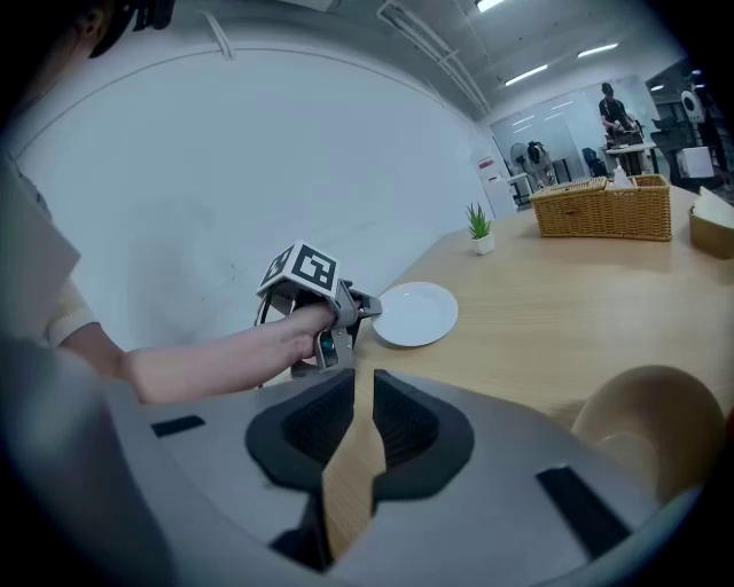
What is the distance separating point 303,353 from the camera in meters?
0.191

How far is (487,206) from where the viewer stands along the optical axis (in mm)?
1745

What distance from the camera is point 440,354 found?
21.3 centimetres

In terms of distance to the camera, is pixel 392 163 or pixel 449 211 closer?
pixel 392 163

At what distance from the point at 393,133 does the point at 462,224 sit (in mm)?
763

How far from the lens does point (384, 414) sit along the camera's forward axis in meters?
0.090

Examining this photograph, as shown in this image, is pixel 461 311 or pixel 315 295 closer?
pixel 315 295

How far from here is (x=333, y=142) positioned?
0.565m

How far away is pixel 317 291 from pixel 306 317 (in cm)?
3.4

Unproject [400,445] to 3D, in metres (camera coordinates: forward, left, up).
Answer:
(0.073, -0.018, -0.085)

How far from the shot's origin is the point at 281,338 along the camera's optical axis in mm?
175

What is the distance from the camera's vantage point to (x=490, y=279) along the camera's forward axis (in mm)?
301

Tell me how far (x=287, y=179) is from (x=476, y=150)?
8.021ft

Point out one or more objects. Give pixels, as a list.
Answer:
- plate (414, 314)

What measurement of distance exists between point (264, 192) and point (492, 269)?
0.615 metres

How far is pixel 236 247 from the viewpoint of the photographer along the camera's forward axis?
37.1 centimetres

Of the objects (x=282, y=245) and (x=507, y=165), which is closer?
(x=282, y=245)

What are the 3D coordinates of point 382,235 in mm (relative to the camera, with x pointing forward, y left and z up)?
(649, -59, 196)
